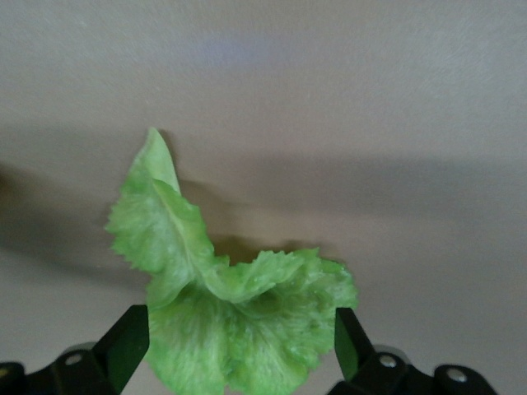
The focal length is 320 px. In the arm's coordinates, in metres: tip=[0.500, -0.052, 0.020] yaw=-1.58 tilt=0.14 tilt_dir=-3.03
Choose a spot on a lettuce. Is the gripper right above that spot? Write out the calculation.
Lettuce: pixel (245, 327)
Where the gripper would land: (245, 297)
Gap right in the image ~ -0.001 m
Gap up in the image ~ -0.019 m
Image right, in the arm's axes = (cos(yaw), sin(yaw)) = (cos(-1.58), sin(-1.58)) = (-0.009, -1.000)
Image up, in the arm's axes = (-sin(yaw), cos(yaw)) = (1.000, -0.009)
Move = gap right * image right + gap up * image up = -0.001 * (-0.009, -1.000) + (-0.019) * (1.000, -0.009) = (-0.019, 0.001) m
Target = tip + move = (0.500, -0.052) + (-0.019, 0.001) = (0.481, -0.051) m
Length of the move = sqrt((-0.019)**2 + 0.001**2) = 0.019 m
Lined up (within 0.02 m)? 0.019 < 0.02, so yes
